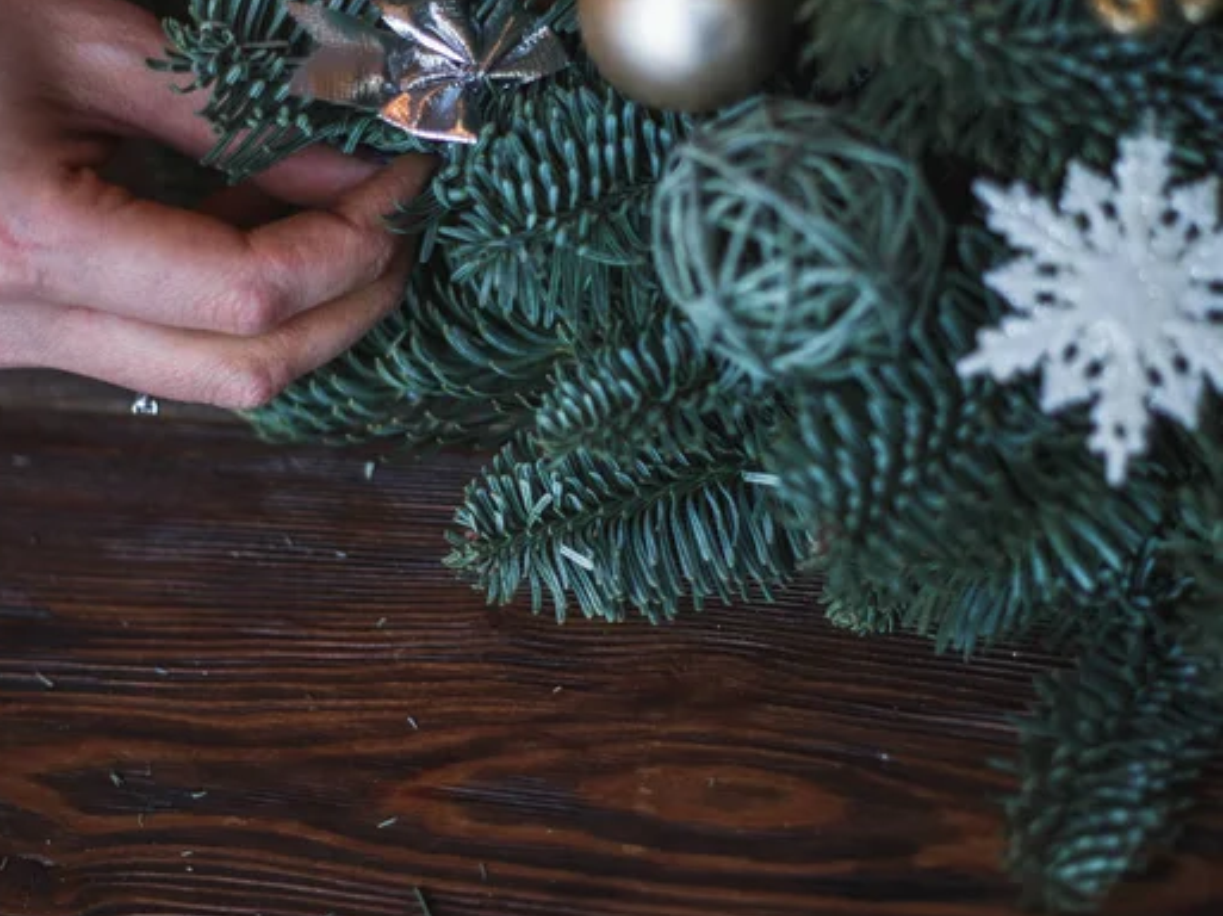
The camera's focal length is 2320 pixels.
For the teal yarn ball ornament at [795, 242], the width is 1.7 inches.
In the real scene, the gold ball ornament at [687, 1] and the silver bow ornament at [418, 56] are separated by 2.7 inches, point to point.
